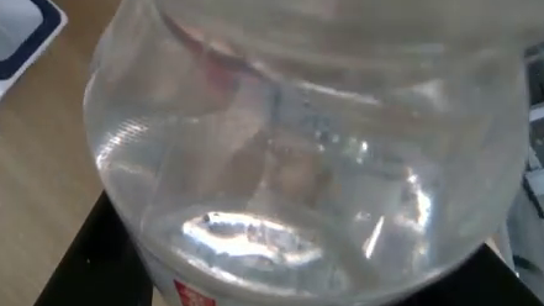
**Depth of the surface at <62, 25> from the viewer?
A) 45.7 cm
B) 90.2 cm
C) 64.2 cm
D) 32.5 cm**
D) 32.5 cm

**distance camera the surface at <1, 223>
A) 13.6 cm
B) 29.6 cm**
B) 29.6 cm

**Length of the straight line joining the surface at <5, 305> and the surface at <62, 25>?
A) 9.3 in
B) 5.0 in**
A) 9.3 in

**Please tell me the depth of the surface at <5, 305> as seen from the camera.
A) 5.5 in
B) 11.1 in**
B) 11.1 in

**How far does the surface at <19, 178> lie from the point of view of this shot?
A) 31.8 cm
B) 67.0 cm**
A) 31.8 cm

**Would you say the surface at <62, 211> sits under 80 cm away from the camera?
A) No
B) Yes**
B) Yes

